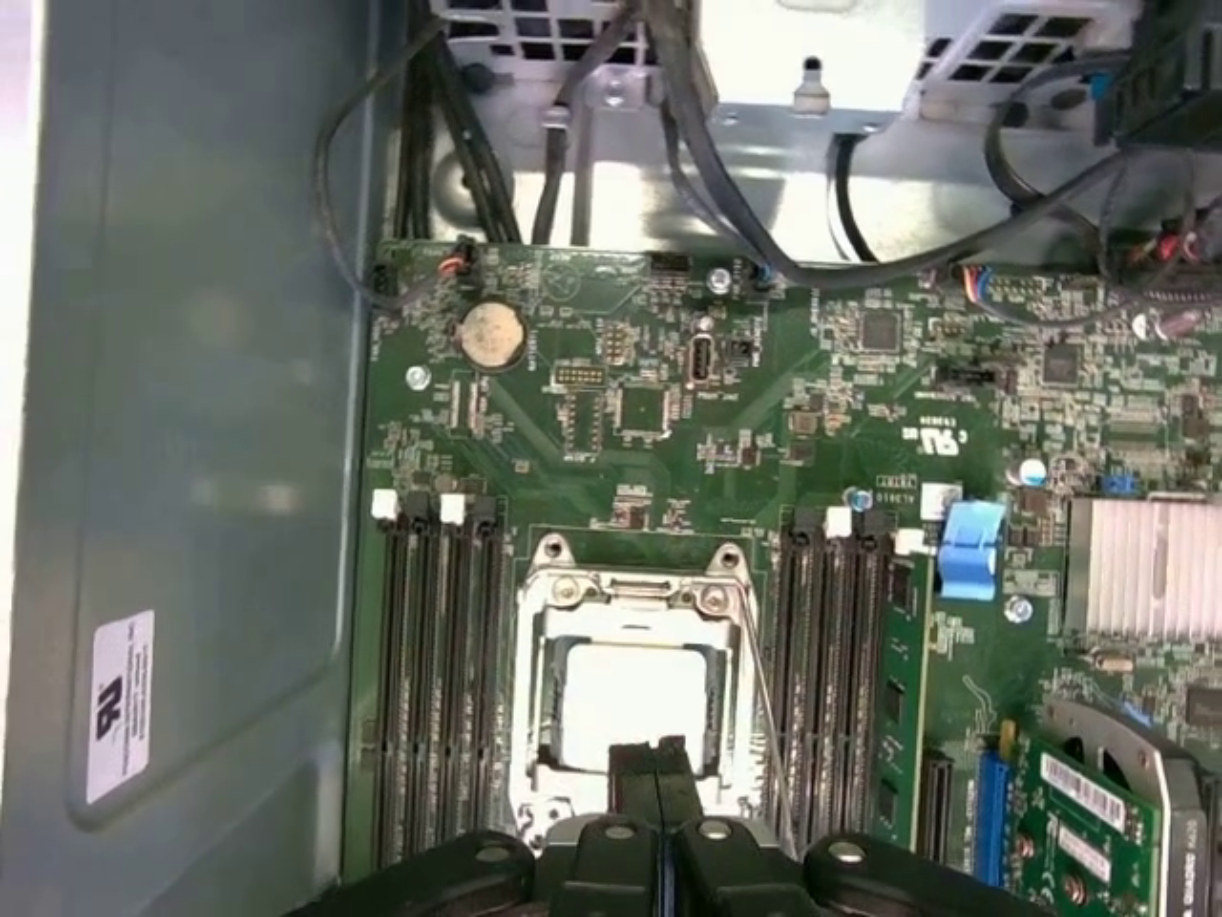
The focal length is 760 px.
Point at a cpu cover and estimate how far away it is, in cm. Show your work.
Location: (632, 597)
Opposite edges: (513, 686), (761, 684)
Apparent size = sqrt((761 - 513)^2 + (686 - 684)^2) = 248 px
Physical size ≈ 7.8 cm
Depth = focal length * physical size / apparent size = 760 * 7.8 / 248 = 23.9 cm
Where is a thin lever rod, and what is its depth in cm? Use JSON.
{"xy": [762, 690], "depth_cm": 23.5}
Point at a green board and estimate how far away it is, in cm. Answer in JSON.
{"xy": [632, 411], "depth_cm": 24.1}
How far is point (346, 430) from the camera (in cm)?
23.4
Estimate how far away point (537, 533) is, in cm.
24.1
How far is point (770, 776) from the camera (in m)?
0.238
